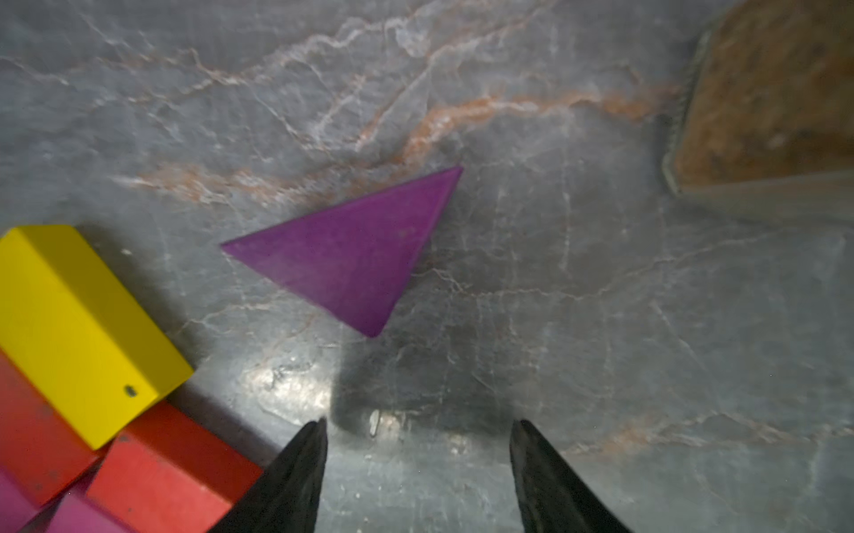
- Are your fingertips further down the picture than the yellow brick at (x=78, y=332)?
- Yes.
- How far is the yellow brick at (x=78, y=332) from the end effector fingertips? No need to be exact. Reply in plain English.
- Around 4 in to the yellow brick at (x=78, y=332).
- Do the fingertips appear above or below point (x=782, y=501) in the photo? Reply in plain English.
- In the photo, the fingertips are above point (x=782, y=501).
